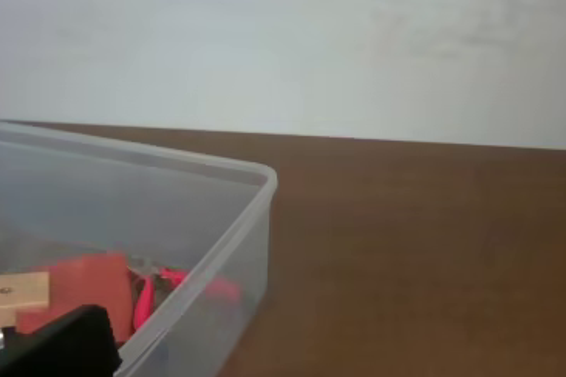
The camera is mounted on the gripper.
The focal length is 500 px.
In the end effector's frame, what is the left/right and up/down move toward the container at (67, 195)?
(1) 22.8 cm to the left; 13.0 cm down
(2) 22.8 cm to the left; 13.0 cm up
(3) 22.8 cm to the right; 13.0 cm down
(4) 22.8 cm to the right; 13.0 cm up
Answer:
(1) 22.8 cm to the left; 13.0 cm down
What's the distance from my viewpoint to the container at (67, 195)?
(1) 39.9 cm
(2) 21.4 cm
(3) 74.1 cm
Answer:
(1) 39.9 cm
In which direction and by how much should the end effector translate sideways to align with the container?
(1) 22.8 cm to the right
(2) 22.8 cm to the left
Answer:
(2) 22.8 cm to the left
